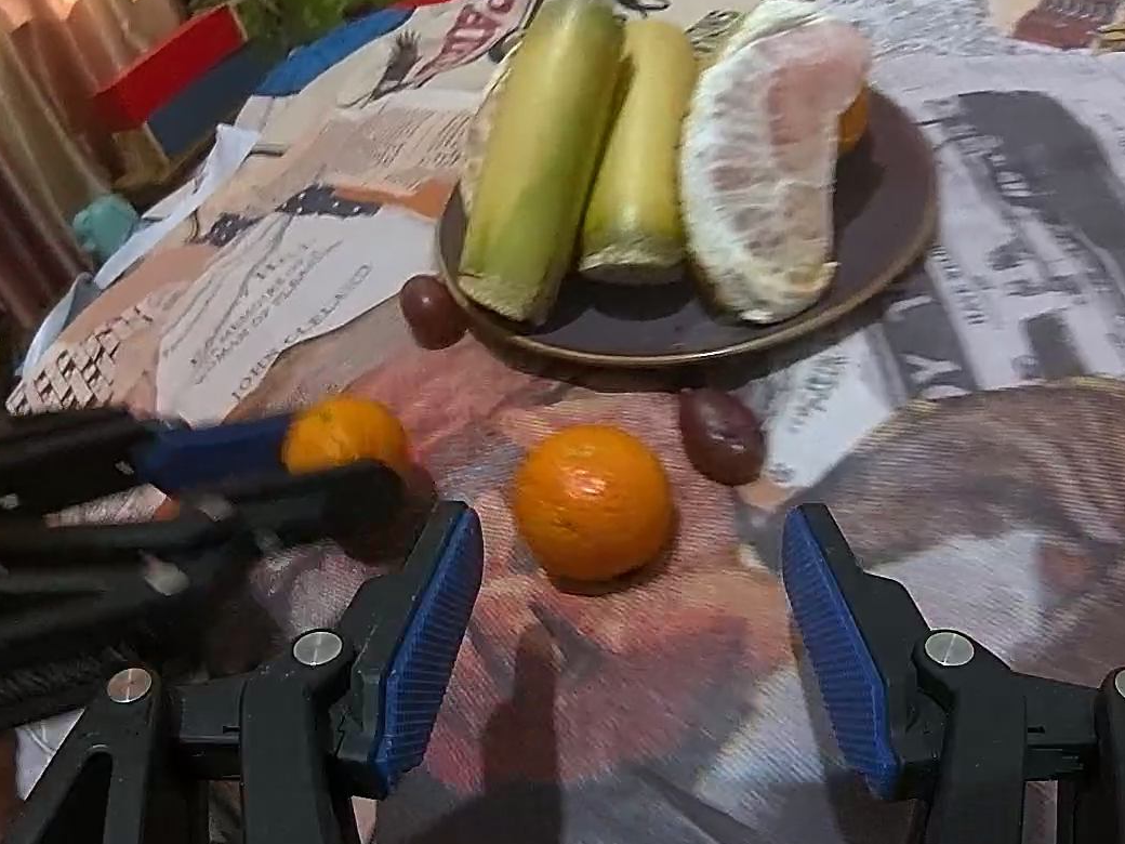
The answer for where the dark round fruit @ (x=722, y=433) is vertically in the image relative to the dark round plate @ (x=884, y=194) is down.
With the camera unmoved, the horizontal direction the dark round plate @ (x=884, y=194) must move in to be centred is left.
